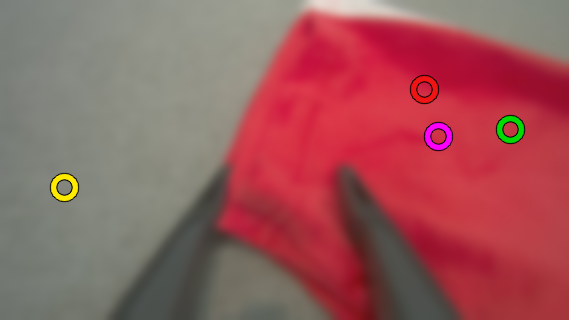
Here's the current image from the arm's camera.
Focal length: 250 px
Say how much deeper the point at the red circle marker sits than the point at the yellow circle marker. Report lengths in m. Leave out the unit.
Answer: 0.037
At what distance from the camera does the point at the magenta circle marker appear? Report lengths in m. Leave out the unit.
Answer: 0.116
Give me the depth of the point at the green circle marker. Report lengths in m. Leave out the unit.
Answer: 0.118
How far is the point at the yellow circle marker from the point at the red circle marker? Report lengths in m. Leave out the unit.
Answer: 0.168
